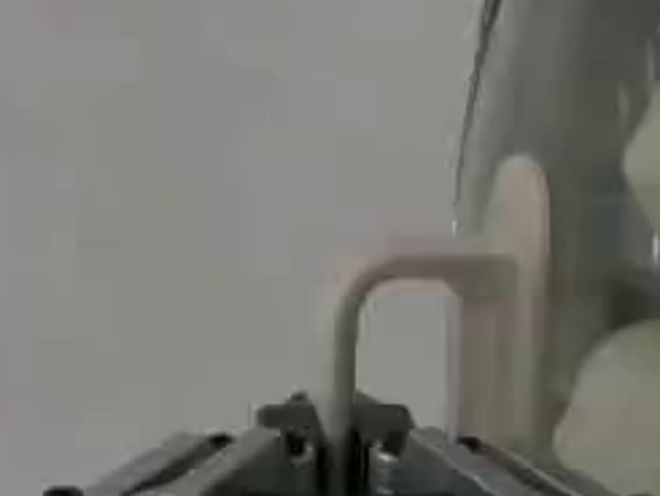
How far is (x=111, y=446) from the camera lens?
55.1 cm

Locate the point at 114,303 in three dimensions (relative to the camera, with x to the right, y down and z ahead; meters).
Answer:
(-0.130, 0.033, 0.530)

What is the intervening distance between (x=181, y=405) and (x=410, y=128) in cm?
21.9

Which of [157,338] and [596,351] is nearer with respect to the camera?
[596,351]

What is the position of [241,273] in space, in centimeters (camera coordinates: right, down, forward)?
(-5.4, 1.5, 53.5)

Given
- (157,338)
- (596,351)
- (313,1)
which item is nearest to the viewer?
(596,351)

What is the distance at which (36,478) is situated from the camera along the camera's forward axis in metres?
0.551

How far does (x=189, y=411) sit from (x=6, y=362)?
0.376 feet

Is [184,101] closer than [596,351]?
No

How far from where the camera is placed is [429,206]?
53.5cm

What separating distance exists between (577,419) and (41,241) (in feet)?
1.107

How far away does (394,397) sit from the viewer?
1.852 feet

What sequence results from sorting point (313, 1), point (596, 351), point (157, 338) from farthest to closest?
point (157, 338)
point (313, 1)
point (596, 351)

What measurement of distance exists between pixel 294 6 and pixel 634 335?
0.287m

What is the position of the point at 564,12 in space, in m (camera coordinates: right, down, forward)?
(0.073, -0.074, 0.277)

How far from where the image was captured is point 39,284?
0.522 meters

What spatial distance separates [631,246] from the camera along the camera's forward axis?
1.033 feet

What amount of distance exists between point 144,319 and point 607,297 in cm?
30.1

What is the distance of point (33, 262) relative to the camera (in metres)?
0.519

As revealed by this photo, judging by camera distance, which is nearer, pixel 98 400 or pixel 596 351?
pixel 596 351

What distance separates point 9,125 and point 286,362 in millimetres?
217

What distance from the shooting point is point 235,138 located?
1.690 feet

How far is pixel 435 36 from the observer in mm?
509
